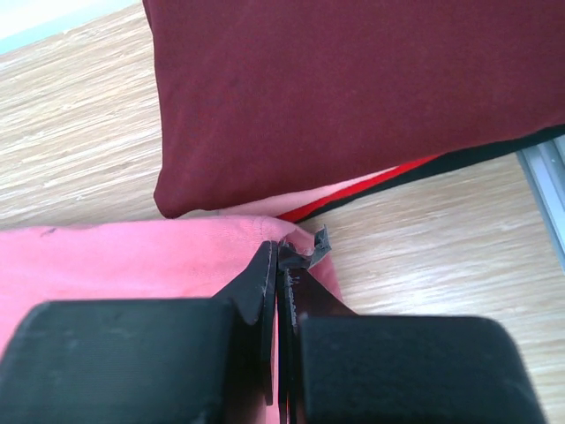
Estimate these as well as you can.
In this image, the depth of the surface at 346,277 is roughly twenty-three centimetres.
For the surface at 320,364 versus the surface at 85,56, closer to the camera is the surface at 320,364.
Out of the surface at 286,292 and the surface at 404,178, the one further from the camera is the surface at 404,178.
